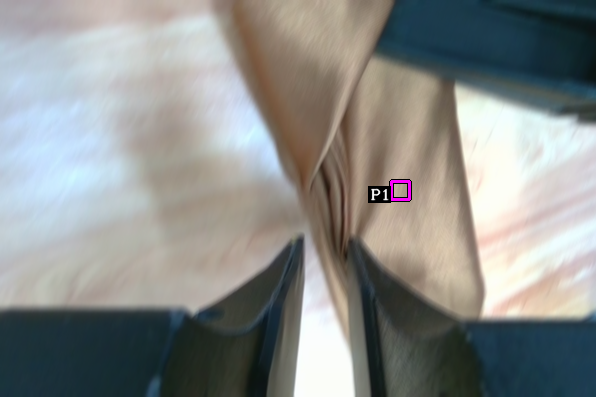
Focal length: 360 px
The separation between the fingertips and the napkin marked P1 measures five centimetres.
